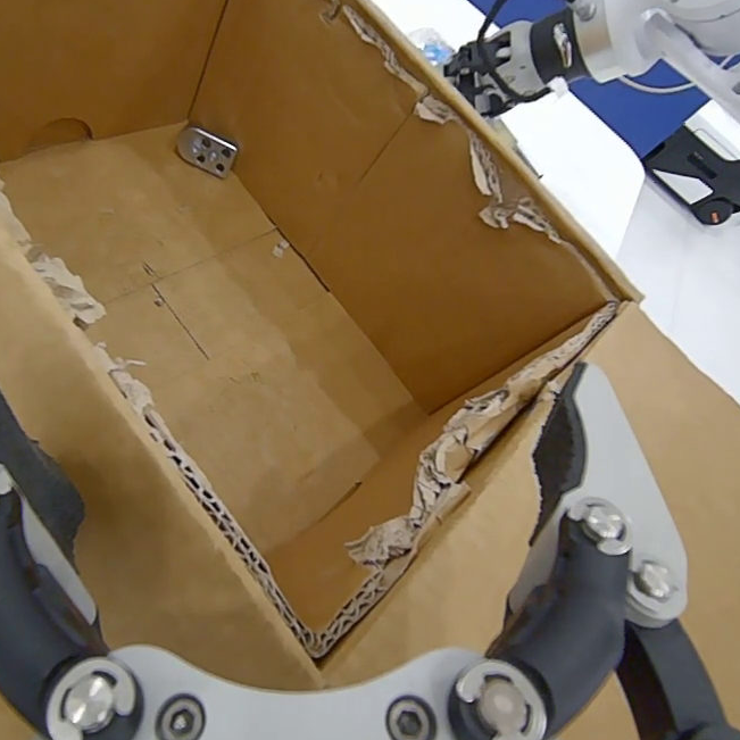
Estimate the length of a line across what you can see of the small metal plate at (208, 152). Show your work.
Physical size ~ 4.7 cm
Opposite edges: (177, 138), (234, 164)
Apparent size = sqrt((234 - 177)**2 + (164 - 138)**2) = 63 px
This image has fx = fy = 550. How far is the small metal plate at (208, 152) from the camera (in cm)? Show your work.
Distance = focal length * physical size / apparent size = 550 * 4.7 / 63 = 41.0 cm
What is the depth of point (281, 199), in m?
0.40
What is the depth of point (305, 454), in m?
0.33
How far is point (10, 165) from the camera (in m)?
0.34
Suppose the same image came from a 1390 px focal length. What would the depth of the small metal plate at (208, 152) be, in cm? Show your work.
Distance = focal length * physical size / apparent size = 1390 * 4.7 / 63 = 103.7 cm
